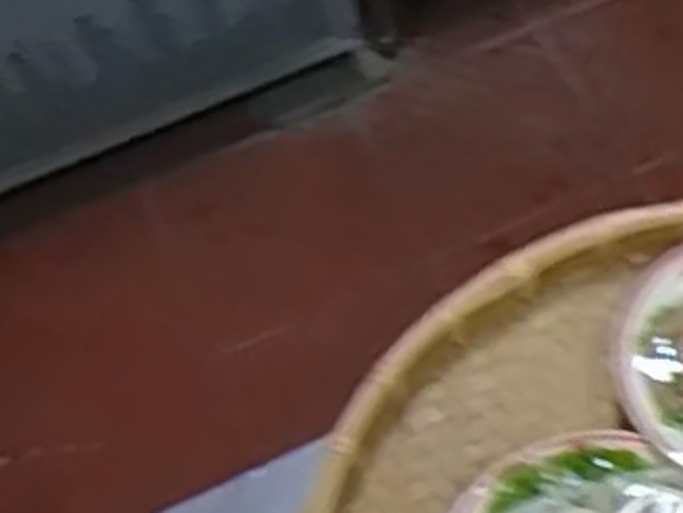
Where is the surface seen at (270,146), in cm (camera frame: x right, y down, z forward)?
(-6.9, -11.1, 129.1)

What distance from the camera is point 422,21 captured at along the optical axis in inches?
54.77

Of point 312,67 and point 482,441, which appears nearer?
point 482,441

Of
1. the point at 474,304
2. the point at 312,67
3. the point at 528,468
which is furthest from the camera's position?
the point at 312,67

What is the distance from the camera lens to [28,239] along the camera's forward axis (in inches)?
45.48

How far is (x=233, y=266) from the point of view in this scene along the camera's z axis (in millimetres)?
1288

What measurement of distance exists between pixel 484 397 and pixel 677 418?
9.8 cm

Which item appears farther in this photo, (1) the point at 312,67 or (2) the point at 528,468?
(1) the point at 312,67

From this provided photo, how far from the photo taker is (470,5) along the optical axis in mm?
1397

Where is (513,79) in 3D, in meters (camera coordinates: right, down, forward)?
(0.200, -0.205, 1.422)

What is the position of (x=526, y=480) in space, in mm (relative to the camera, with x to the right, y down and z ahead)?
(80, 98, 526)

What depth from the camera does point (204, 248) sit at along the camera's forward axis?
1.271 metres

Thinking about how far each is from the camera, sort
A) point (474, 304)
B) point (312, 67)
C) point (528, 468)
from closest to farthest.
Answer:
point (528, 468)
point (474, 304)
point (312, 67)

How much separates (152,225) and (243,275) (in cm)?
10.9

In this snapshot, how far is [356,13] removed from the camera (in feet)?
4.318

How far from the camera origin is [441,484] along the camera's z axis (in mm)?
568

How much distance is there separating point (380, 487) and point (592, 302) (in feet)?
0.464

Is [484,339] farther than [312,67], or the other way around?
[312,67]

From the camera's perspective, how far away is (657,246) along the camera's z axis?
1.945ft

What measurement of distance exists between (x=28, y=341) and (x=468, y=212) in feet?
1.599

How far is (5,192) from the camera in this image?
1119 millimetres

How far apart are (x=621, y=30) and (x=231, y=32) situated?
1.568ft

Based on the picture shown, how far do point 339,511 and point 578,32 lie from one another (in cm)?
99.6
